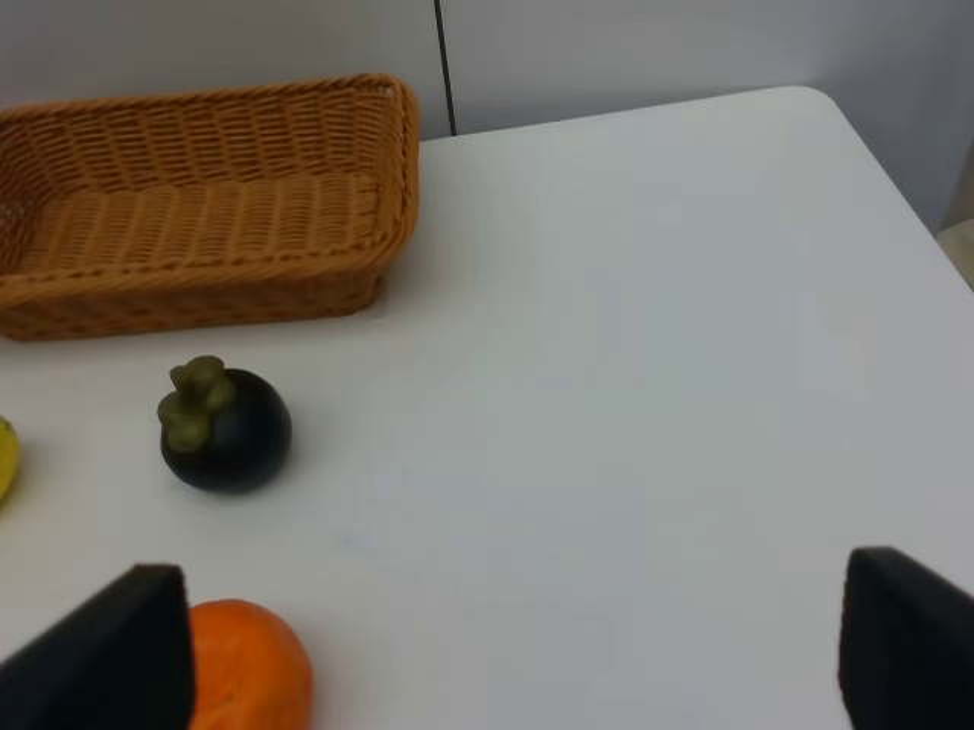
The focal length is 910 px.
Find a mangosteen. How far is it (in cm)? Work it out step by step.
Location: (224, 418)
Edges: (160, 406), (288, 450)
Span in the image = √((288 − 160)² + (450 − 406)²) = 135 px
True span ≈ 6.5 cm
Distance = focal length × true span / span in the image = 910 × 6.5 / 135 = 43.8 cm
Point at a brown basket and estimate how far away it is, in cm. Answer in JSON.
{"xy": [259, 204], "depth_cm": 64.2}
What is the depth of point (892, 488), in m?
0.447
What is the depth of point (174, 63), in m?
0.680
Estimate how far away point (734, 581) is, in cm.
41.9
